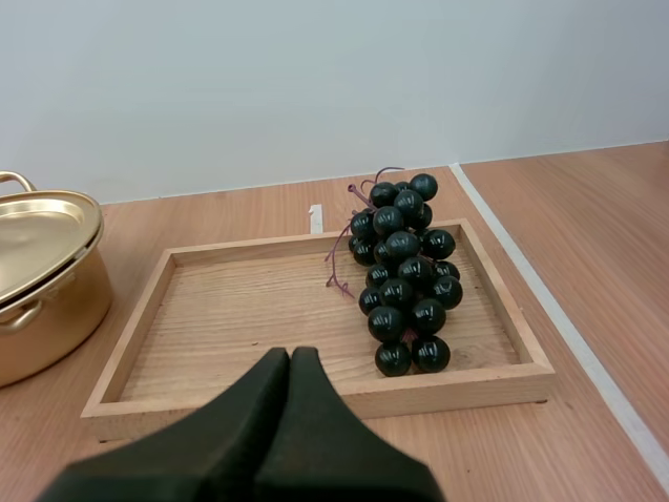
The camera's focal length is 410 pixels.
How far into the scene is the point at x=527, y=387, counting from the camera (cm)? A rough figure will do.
22

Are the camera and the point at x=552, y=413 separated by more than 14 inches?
No

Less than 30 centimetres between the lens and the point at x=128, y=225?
No

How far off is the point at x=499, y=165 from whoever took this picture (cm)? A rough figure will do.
47

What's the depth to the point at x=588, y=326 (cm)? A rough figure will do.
27

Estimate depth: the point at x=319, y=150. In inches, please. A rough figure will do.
18

